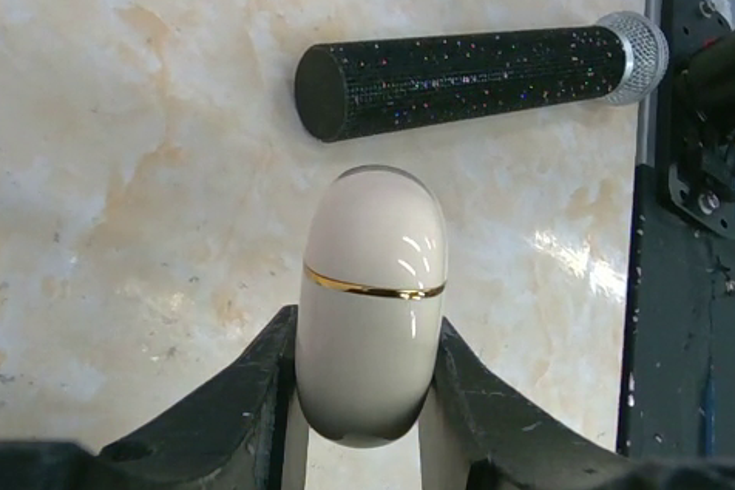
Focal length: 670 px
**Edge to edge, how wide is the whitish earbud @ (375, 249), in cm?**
2.1 cm

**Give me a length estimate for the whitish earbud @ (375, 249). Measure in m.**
0.043 m

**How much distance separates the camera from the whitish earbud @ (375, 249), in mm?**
97 mm

